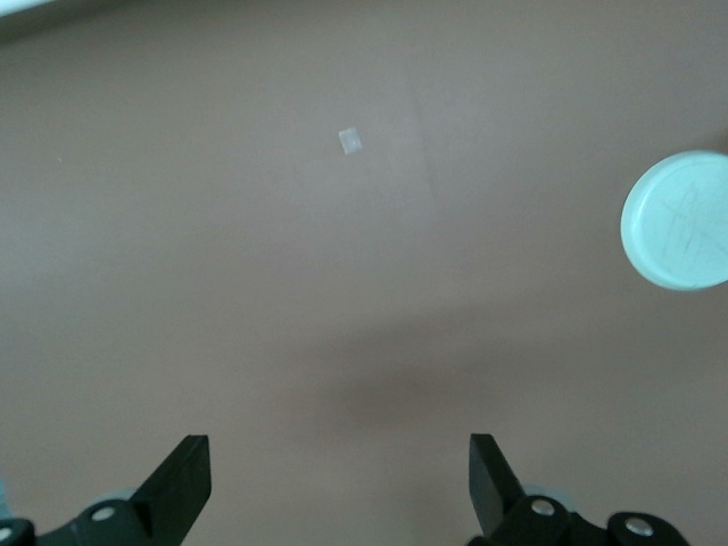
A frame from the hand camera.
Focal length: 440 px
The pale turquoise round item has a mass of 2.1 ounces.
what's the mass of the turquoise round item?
The turquoise round item has a mass of 2.1 ounces.
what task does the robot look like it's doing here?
No clear task is visible; the gripper is open and empty above a mostly bare surface.
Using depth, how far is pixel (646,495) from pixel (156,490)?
714 millimeters.
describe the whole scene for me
A plain grey-brown surface fills most of the view, with a pale turquoise round item partly cut off on the right and a tiny whitish square piece near the upper middle. Two black gripper fingers with metal screws come in from the bottom corners, with nothing between them.
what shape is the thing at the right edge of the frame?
Round, like a disc
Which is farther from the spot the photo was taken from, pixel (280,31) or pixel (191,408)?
Pixel (191,408).
